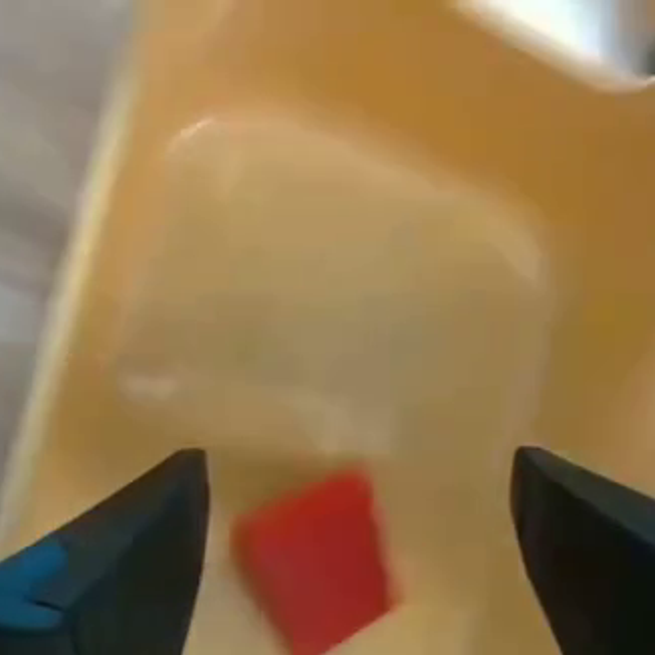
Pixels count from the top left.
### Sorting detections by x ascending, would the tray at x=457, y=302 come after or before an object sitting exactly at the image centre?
after

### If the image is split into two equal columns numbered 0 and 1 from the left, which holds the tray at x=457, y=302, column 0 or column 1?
column 1

